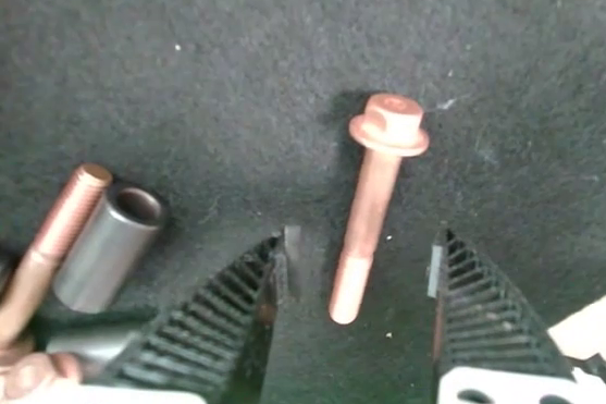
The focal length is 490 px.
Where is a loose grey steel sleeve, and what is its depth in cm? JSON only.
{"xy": [110, 248], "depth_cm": 13.7}
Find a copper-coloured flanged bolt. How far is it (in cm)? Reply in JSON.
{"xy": [375, 194], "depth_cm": 13.8}
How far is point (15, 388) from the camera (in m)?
0.142
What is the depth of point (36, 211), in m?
0.149
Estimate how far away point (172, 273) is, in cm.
15.8
